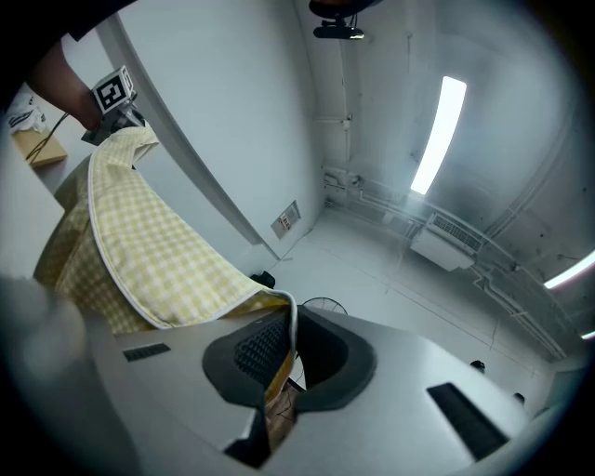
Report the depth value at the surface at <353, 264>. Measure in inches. I'd estimate 90.8 inches.
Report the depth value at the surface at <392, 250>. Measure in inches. I'd estimate 88.4 inches.
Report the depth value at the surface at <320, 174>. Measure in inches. I'd estimate 89.8 inches.
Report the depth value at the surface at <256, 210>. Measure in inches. I'd estimate 63.4 inches.
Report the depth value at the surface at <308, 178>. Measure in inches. I'd estimate 82.4 inches.
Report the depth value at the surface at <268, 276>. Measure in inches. I'd estimate 89.2 inches.
